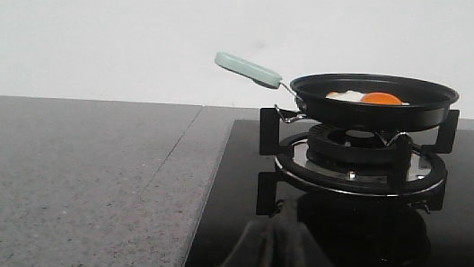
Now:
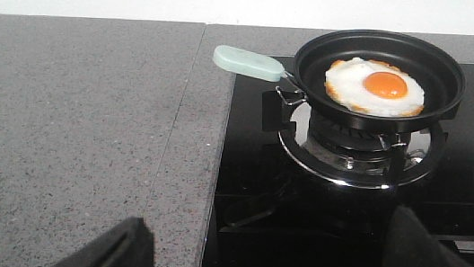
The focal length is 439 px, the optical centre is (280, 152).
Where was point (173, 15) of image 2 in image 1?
[172, 98]
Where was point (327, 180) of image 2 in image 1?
[328, 190]
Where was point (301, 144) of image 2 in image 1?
[299, 164]
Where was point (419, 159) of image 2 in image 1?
[422, 176]
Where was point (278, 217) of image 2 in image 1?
[278, 215]
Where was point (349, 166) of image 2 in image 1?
[351, 177]
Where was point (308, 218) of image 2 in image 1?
[311, 216]
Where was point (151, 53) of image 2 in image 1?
[148, 119]
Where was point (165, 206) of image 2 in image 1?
[153, 208]
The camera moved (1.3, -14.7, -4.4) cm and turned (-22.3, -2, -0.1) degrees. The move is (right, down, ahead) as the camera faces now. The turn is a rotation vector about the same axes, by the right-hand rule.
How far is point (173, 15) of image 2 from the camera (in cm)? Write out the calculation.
Match in image 1: (172, 98)
Lens distortion: small
Corrected for the turn = (172, 98) rotated by (22.3, 2, 0.1) degrees = (175, -93)
Disparity in y = -93 − 15 = -108 px
Pixels from centre = -93 − 152 = -245 px
Depth = (focal length × move down − pixels from centre × move ahead) / disparity = (439 × (-14.7) − (-245) × (-4.4)) / (-108) = (-6453.3 − 1078) / (-108) = -7531.3 / (-108) = 69.7 cm
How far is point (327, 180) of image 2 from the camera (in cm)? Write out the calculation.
Match in image 1: (328, 190)
Lens distortion: small
Corrected for the turn = (328, 190) rotated by (22.3, 2, 0.1) degrees = (346, 15)
Disparity in y = 15 − 180 = -165 px
Pixels from centre = 15 − 152 = -137 px
Depth = (focal length × move down − pixels from centre × move ahead) / disparity = (439 × (-14.7) − (-137) × (-4.4)) / (-165) = (-6453.3 − 602.8) / (-165) = -7056.1 / (-165) = 42.8 cm
